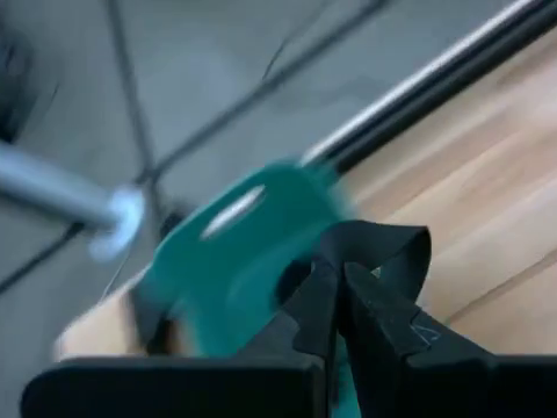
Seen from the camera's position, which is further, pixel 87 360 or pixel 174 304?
pixel 174 304

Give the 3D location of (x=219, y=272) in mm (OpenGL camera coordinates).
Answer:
(-46, -51, -305)

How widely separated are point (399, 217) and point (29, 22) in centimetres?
398.0

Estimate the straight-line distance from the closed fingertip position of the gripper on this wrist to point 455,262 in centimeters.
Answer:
17.1

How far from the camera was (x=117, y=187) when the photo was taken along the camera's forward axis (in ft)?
6.226

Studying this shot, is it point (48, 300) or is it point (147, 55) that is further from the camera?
point (147, 55)

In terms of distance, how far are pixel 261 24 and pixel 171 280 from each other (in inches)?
71.02

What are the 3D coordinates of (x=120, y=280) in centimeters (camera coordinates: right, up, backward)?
(-67.6, -30.7, -165.3)

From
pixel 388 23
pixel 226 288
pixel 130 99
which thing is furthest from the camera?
pixel 130 99

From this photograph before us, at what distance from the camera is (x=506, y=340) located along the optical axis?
0.706ft

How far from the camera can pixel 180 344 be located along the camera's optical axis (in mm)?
328

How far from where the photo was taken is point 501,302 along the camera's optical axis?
22.3 cm

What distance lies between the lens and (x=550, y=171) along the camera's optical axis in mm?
236

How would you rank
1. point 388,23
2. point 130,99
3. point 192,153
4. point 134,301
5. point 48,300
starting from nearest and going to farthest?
point 134,301, point 388,23, point 192,153, point 48,300, point 130,99

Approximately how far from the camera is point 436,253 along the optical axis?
0.253 m

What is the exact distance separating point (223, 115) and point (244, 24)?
0.529 meters

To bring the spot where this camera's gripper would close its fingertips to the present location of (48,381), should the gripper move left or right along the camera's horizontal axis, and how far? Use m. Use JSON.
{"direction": "left", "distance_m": 0.040}

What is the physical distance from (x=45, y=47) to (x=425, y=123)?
3436mm

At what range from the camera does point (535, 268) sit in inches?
8.70

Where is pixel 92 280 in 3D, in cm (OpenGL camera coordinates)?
(-83.5, -32.2, -174.3)

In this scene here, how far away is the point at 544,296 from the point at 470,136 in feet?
0.401

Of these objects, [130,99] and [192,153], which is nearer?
[192,153]

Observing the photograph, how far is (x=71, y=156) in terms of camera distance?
2.210m

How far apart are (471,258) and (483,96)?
12.7cm

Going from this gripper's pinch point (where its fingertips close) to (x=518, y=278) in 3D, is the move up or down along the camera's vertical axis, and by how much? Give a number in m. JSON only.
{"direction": "down", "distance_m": 0.023}

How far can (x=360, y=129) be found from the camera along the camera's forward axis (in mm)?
300

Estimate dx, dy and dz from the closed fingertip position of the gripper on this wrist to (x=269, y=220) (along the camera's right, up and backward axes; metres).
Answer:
(-0.024, 0.012, -0.178)
